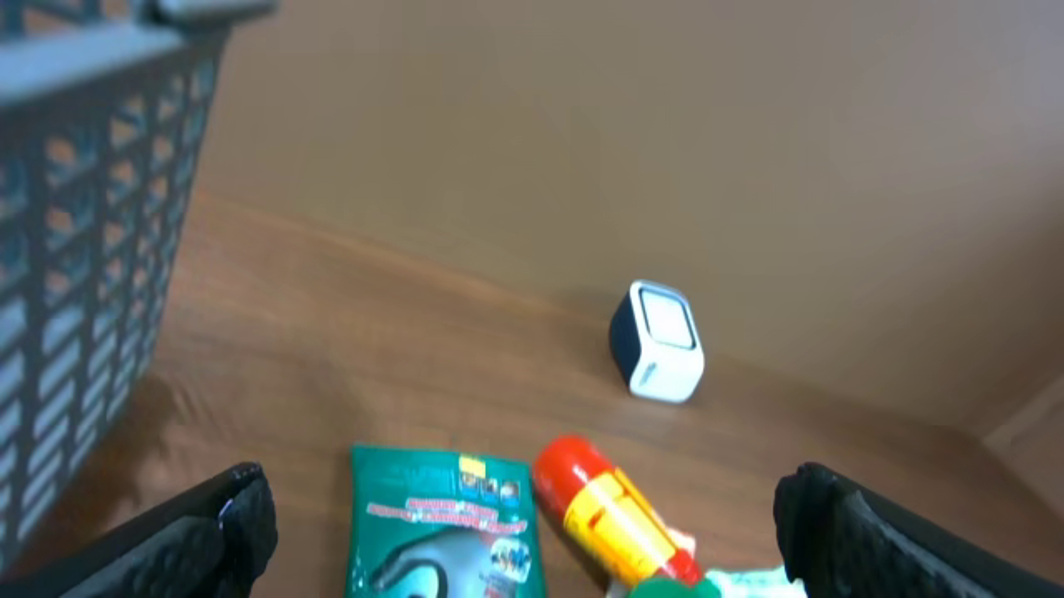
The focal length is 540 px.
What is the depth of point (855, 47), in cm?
58.5
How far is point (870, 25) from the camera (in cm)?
57.5
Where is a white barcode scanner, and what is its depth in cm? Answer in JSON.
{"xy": [655, 346], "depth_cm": 60.5}
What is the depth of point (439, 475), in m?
0.394
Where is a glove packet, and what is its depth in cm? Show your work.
Position in the image: (444, 537)
Edges: (353, 521), (534, 521)
Apparent size = 534 - 353 = 181 px
Physical size ≈ 12.9 cm
Distance from the camera = focal length × physical size / apparent size = 540 × 12.9 / 181 = 38.5 cm
